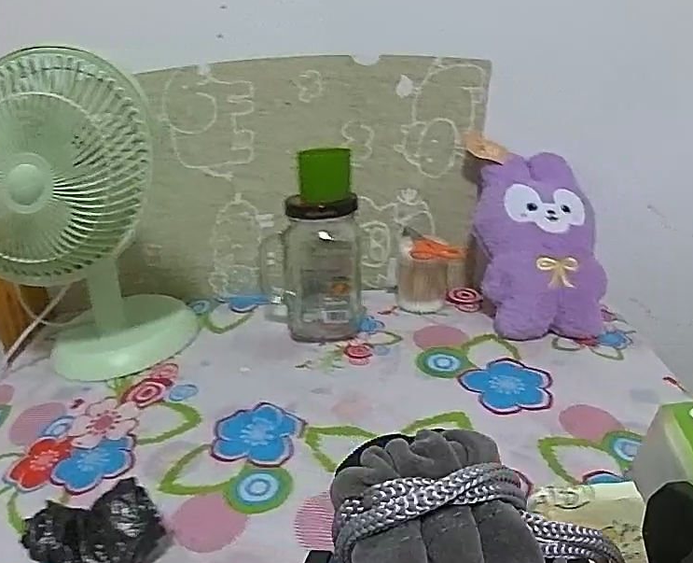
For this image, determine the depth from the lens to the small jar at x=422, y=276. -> The camera is 62.4cm from the small jar at x=422, y=276.
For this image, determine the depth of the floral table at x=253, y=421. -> The camera is 45.4cm from the floral table at x=253, y=421.
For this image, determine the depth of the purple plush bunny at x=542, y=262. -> The camera is 56.4cm from the purple plush bunny at x=542, y=262.
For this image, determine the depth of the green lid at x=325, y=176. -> The camera is 53.8cm from the green lid at x=325, y=176.
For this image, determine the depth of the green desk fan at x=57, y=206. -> The camera is 43.8cm from the green desk fan at x=57, y=206.
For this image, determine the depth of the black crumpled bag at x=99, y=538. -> The camera is 30.2cm from the black crumpled bag at x=99, y=538.
